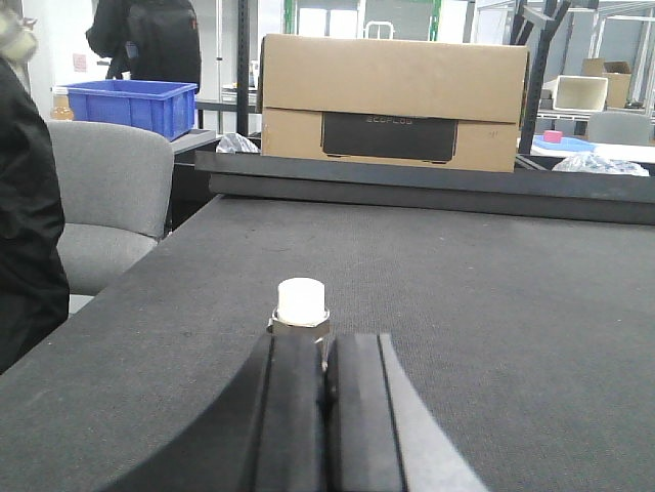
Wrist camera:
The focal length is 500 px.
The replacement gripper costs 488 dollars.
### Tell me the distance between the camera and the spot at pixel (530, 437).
13.6 inches

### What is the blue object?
It is a plastic bin.

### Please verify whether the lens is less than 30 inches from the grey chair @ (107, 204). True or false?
false

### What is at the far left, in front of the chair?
It looks like a piece of dark fabric, perhaps a garment.

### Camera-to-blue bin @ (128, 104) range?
51.1 inches

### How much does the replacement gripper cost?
The replacement gripper costs 488 dollars.

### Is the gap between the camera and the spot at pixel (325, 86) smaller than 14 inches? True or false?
false

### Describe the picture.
A gripper points at a small white cylindrical object on a dark table, with a grey chair, a bin and a large box in the background.

